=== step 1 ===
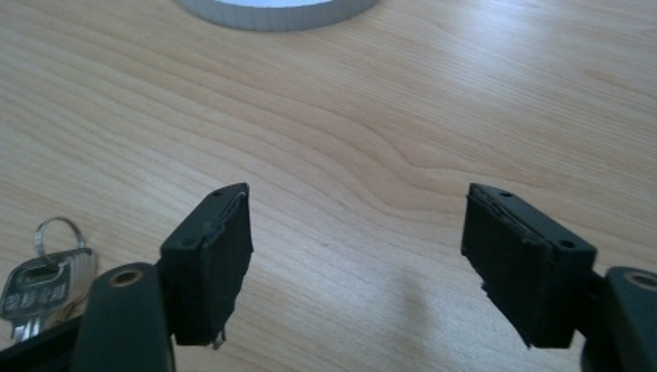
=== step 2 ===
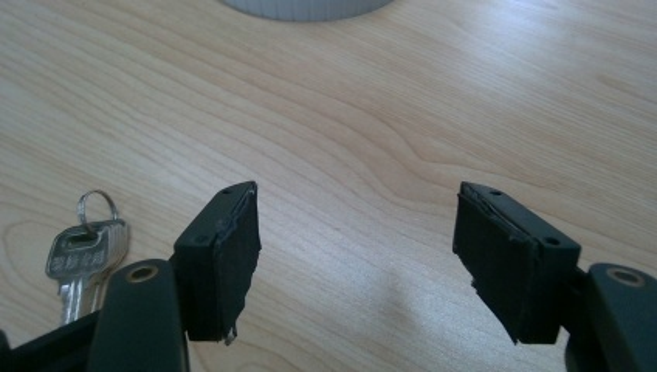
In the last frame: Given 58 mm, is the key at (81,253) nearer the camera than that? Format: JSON {"answer": false}
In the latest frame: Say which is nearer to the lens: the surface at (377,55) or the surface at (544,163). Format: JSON {"answer": "surface at (544,163)"}
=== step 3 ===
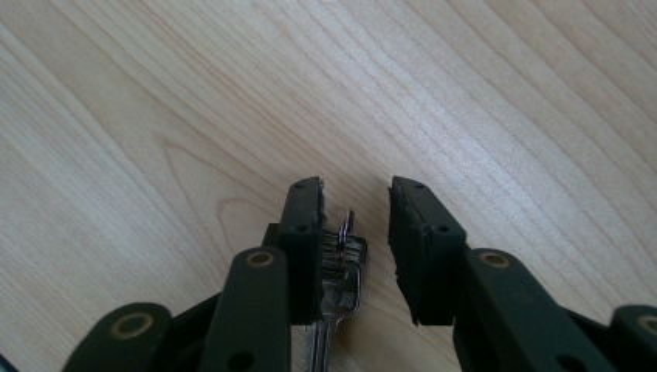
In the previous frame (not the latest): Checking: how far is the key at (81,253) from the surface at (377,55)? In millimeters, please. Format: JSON {"answer_mm": 177}
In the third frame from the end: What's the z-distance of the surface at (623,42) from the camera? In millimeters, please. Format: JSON {"answer_mm": 207}
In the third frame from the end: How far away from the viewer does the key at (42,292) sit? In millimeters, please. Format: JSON {"answer_mm": 115}
